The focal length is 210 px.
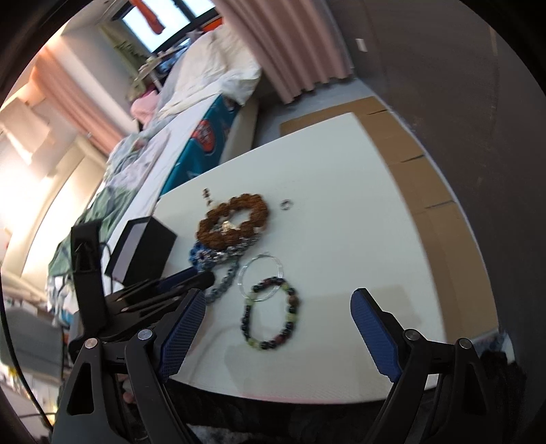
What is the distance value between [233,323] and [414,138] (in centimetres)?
101.5

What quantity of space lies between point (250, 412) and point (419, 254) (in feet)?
1.679

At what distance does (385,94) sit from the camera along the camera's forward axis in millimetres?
878

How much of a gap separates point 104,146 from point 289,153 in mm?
2515

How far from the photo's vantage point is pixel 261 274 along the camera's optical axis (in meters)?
0.212

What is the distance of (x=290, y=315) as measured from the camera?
17.1 centimetres

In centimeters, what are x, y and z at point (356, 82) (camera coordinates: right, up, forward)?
(62.6, 117.7, 122.3)

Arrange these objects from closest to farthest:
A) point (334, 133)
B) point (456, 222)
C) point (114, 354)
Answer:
point (114, 354)
point (334, 133)
point (456, 222)

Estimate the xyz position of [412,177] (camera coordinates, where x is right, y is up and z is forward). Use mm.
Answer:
(526, 223, 662)

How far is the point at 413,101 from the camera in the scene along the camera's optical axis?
23.48 inches

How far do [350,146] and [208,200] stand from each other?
0.232 meters

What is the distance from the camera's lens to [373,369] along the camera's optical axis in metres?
0.117

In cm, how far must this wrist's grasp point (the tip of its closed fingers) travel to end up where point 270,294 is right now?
6.9

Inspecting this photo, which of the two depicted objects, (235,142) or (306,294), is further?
(235,142)

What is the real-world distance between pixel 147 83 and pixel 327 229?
2.410 meters

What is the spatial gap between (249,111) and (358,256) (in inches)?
51.65

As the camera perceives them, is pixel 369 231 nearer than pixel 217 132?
Yes

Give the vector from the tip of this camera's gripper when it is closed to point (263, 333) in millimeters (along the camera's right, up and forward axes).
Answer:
(-12, -52, 46)

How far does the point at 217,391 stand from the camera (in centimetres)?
15.6

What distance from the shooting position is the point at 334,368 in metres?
0.132

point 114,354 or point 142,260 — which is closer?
point 114,354

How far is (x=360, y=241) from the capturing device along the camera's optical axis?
17.9 cm

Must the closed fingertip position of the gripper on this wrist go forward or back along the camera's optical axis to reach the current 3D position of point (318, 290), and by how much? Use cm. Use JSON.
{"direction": "forward", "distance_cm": 4.5}

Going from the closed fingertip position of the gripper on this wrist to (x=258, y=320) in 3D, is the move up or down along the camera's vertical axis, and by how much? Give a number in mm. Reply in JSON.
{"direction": "down", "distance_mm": 43}

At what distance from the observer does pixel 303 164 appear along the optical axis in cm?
26.9

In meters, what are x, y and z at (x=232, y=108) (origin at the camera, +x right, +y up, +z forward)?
(-0.239, 0.702, 1.003)

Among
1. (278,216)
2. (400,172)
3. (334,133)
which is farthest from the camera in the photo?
(400,172)
